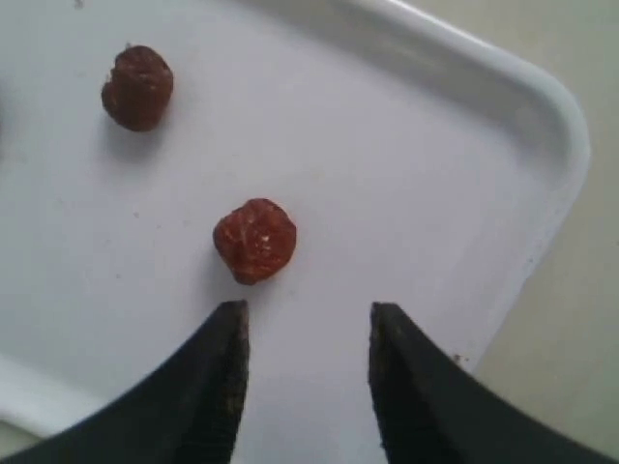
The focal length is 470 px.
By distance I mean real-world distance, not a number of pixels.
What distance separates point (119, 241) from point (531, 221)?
0.14 meters

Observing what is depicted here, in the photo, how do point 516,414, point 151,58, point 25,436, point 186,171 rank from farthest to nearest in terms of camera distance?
point 25,436 → point 186,171 → point 151,58 → point 516,414

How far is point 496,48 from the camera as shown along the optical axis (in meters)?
0.15

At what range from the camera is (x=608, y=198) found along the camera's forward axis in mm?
162

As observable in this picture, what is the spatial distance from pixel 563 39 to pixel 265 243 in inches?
4.51

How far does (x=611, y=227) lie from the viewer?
164 millimetres

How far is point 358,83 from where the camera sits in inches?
6.20

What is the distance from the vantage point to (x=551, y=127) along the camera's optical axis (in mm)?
153

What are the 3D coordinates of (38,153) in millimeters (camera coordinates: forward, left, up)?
(168, 94, 20)

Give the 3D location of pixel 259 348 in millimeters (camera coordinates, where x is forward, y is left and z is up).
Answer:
(178, 18, -52)

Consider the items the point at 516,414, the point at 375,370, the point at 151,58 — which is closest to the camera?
the point at 516,414

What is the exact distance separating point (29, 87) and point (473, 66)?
14.7cm

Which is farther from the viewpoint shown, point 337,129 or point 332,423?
point 332,423

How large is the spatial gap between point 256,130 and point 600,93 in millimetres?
113

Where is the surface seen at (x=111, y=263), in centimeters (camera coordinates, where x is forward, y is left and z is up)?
(17.5, 7.2, -1.9)

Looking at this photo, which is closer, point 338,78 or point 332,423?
point 338,78

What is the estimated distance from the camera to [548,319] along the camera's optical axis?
0.17 meters

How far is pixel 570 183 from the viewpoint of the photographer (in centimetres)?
15.5

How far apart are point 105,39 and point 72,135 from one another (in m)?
0.04

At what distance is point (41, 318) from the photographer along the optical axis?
181 mm

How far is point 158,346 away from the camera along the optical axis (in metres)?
0.18
